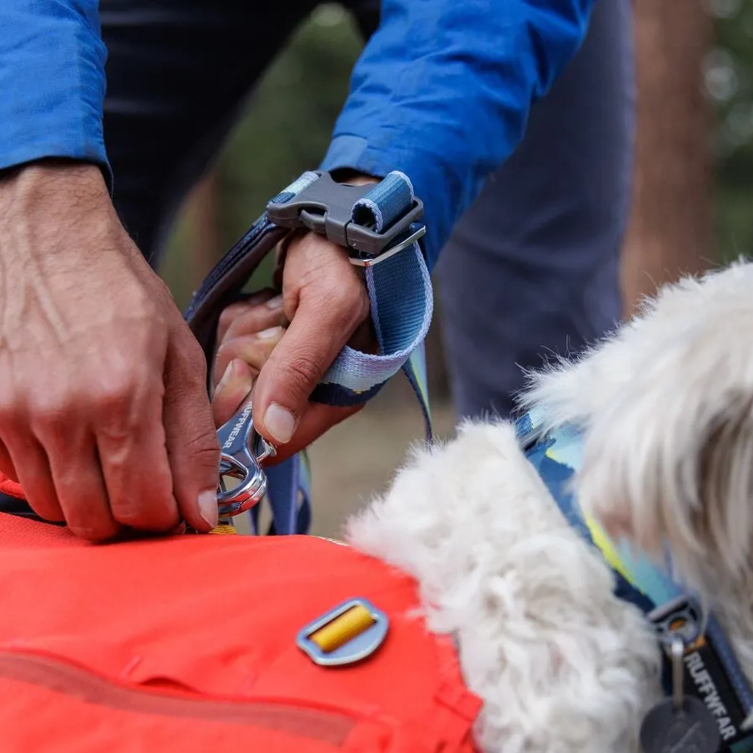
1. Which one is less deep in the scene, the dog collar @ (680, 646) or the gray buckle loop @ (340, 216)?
dog collar
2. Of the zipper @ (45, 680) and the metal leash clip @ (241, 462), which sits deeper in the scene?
metal leash clip
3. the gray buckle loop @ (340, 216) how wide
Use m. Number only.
0.029
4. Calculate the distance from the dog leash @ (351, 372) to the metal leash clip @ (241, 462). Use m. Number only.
0.071
